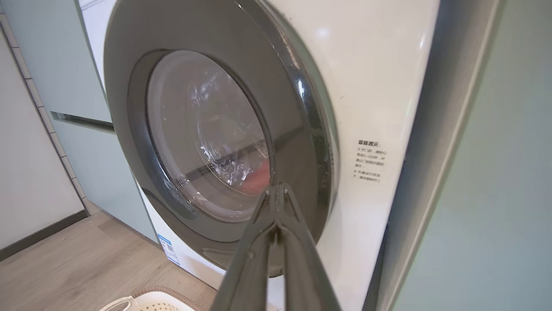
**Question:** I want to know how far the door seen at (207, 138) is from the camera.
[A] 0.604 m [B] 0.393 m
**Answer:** B

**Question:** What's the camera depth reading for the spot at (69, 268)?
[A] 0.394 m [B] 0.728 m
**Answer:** B

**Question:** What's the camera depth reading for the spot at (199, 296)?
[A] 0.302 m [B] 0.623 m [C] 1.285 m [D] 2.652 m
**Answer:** B

